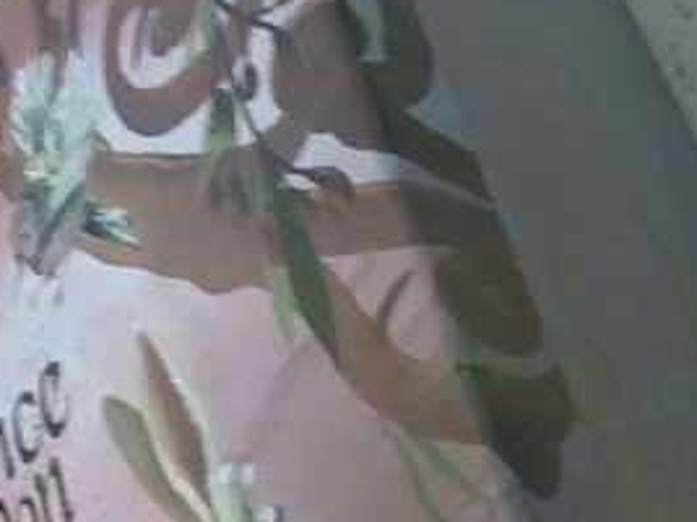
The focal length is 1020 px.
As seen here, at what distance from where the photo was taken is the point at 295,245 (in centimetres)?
10.8

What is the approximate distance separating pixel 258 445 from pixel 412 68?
0.044 m

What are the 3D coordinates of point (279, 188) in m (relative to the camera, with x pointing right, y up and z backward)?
(-0.007, 0.008, -0.111)

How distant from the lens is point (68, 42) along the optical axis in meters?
0.148

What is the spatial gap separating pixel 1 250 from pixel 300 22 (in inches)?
2.83

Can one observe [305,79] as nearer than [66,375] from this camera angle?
Yes

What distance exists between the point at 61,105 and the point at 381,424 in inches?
3.06

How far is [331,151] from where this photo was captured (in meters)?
0.105

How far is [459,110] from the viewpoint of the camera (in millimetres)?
113

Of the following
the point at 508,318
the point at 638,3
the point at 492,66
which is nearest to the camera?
the point at 508,318

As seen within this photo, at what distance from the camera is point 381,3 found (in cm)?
11.3

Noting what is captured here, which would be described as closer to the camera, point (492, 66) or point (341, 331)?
point (341, 331)

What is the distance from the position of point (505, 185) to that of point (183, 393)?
0.146 feet

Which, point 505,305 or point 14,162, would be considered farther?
point 14,162

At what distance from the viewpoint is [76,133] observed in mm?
145

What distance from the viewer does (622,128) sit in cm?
14.8

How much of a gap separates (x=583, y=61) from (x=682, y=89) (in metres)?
0.031

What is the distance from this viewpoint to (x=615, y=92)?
153 mm

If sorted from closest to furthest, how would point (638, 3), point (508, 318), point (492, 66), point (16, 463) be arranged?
point (508, 318) → point (492, 66) → point (16, 463) → point (638, 3)

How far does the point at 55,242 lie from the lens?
146 millimetres

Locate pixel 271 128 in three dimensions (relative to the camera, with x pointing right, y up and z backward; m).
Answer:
(-0.008, 0.014, -0.113)

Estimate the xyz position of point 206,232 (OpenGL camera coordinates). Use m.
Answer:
(-0.016, 0.003, -0.120)

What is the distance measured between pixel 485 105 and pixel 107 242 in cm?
5.3
